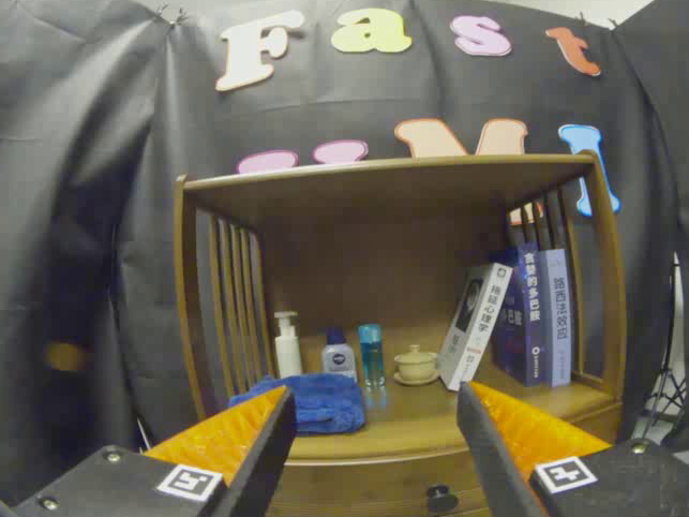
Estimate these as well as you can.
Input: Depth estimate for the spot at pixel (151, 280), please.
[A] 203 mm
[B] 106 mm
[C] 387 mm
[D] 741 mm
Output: D
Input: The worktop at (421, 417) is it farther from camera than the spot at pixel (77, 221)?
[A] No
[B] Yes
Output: A
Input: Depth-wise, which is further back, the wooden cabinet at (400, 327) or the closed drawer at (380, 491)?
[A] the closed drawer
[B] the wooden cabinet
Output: B
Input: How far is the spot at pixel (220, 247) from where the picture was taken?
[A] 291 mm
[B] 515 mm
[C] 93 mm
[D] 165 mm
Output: B
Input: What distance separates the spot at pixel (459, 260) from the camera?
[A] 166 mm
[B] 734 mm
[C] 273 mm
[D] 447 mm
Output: B
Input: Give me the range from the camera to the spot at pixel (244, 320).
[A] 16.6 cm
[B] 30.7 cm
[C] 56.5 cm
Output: C
